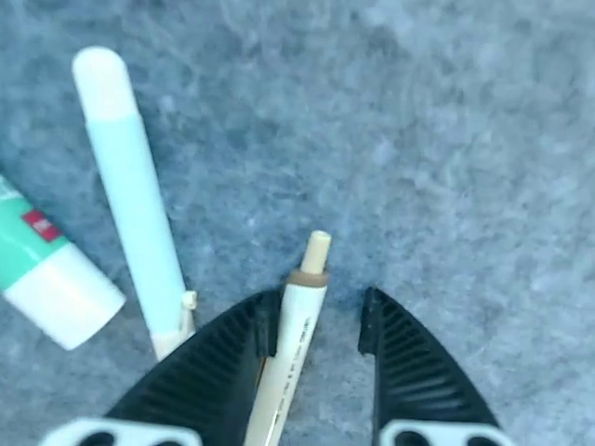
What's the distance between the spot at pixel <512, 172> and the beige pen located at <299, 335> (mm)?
72 mm.

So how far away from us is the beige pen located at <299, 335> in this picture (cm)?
12.1 cm.

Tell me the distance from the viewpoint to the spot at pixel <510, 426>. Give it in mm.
137 mm.

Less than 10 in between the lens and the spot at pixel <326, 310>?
Yes.

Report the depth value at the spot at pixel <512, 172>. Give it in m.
0.104 m.

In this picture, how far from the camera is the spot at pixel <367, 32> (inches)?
3.7 in.

